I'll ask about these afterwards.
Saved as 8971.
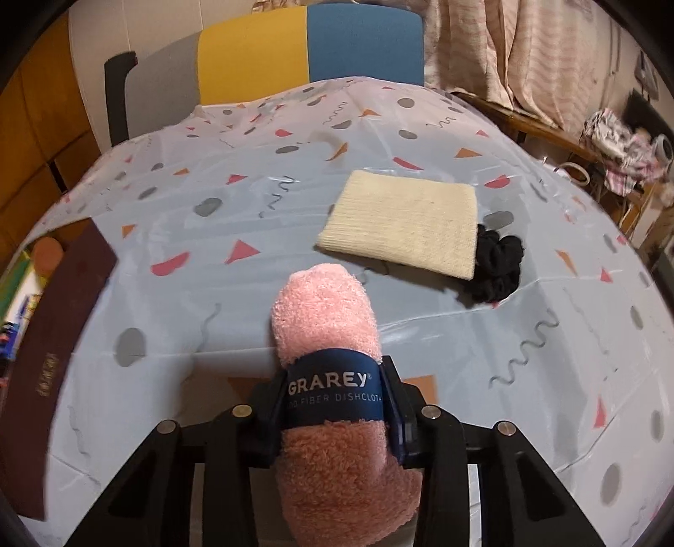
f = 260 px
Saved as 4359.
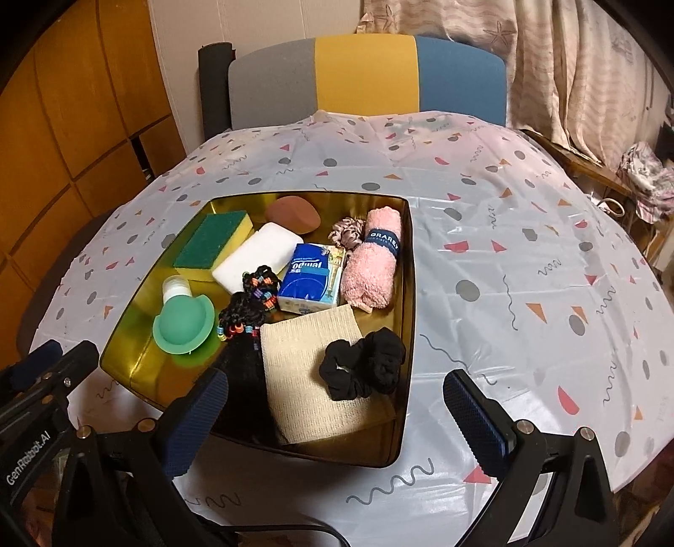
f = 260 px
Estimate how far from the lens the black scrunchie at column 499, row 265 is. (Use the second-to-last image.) 124mm
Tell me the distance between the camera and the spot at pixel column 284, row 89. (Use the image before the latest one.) 620mm
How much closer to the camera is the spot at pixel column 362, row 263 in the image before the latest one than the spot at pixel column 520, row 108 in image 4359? 558mm
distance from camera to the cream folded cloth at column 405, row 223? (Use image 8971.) 158mm
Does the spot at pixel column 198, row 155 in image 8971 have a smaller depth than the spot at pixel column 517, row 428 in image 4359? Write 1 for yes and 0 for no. 0
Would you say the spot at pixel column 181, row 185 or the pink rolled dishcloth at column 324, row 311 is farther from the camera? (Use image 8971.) the spot at pixel column 181, row 185
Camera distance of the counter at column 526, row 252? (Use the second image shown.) 297mm
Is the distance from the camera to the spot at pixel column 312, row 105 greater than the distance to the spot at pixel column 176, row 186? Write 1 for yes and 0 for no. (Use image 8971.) 1
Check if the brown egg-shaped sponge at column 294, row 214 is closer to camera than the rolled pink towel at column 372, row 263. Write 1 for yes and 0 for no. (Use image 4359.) 0
